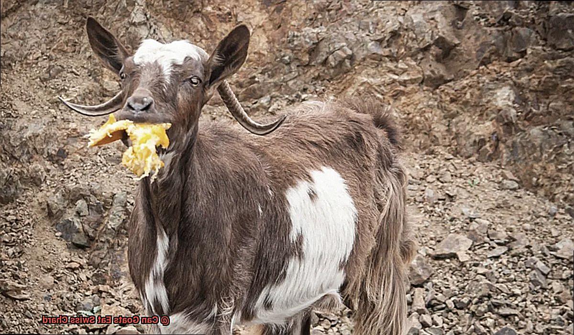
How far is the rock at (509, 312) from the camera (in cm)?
648.4
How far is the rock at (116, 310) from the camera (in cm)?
569.1
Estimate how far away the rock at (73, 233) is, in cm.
595.3
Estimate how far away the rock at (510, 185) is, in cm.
762.1
